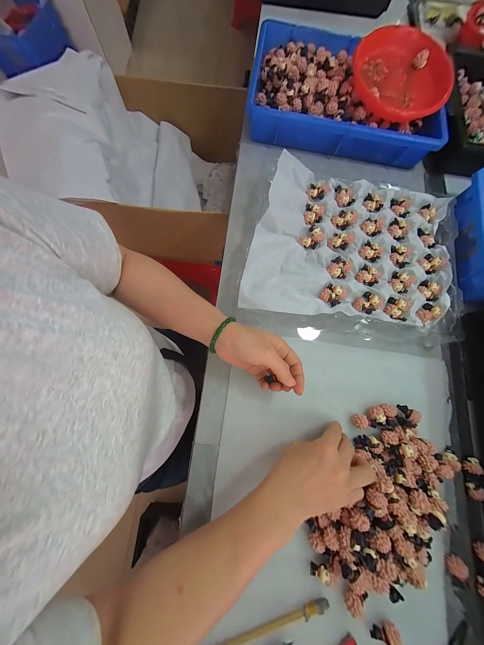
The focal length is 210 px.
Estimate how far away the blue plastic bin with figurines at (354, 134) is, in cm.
41.8
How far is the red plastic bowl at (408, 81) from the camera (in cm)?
37.4
